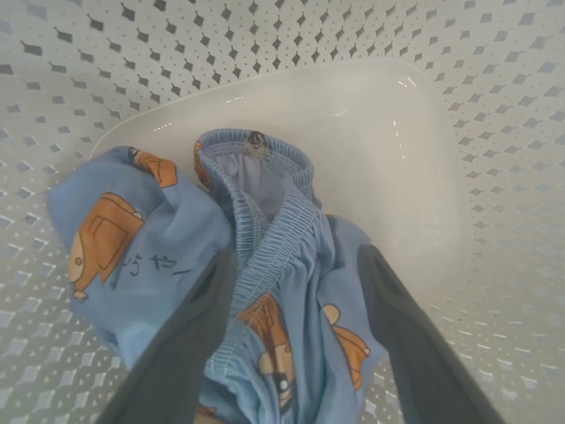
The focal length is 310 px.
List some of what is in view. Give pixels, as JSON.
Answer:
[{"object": "basket", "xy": [503, 135]}, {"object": "clothes", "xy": [142, 243]}]

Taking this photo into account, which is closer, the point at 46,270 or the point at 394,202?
the point at 46,270

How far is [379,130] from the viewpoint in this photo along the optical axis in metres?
0.227

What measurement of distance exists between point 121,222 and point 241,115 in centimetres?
10.7

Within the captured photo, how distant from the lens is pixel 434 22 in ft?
0.571

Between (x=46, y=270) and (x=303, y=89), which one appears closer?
(x=46, y=270)

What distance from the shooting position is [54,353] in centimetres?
15.8

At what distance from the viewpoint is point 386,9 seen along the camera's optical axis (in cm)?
17.5

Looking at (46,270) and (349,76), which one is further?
(349,76)

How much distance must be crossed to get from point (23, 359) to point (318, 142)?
0.671 feet

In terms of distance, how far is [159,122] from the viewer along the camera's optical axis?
210 millimetres

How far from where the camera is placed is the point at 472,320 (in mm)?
179

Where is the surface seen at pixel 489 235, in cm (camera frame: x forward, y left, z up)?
(19.3, -13.7, -1.5)

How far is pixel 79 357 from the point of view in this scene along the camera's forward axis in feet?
0.544

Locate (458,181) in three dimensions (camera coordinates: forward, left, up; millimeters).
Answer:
(210, -124, 22)

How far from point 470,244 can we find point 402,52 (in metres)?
0.139

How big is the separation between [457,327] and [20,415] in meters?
0.229

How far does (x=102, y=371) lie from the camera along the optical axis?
0.171 metres
